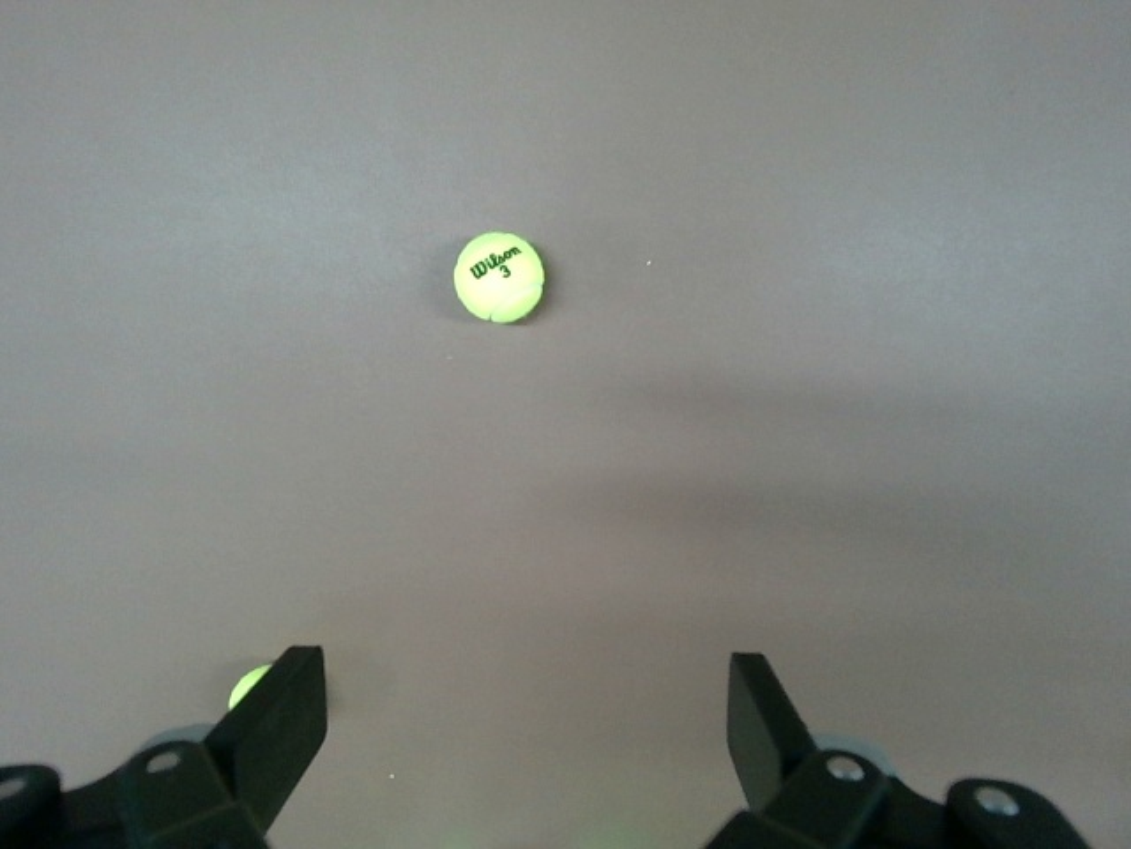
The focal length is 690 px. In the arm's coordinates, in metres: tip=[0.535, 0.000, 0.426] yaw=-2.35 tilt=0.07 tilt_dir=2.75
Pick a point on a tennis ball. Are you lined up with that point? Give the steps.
Tennis ball: pixel (500, 275)
Going straight down, the gripper lands at: (546, 429)
Error right in the picture ≈ -0.030 m
Error up in the picture ≈ 0.125 m
Picture right, in the arm's axes = (cos(yaw), sin(yaw)) = (cos(-2.35), sin(-2.35)) = (-0.703, -0.711)
Picture up, in the arm's axes = (-sin(yaw), cos(yaw)) = (0.711, -0.703)
Move = error right × picture right + error up × picture up = -0.030 × (-0.703, -0.711) + 0.125 × (0.711, -0.703) = (0.110, -0.067) m
Target = tip + move = (0.535, 0.000) + (0.110, -0.067) = (0.645, -0.067) m
Length of the move = √(0.110² + (-0.067)²) = 0.129 m
Lined up (within 0.02 m)? 0.129 ≥ 0.02, so no
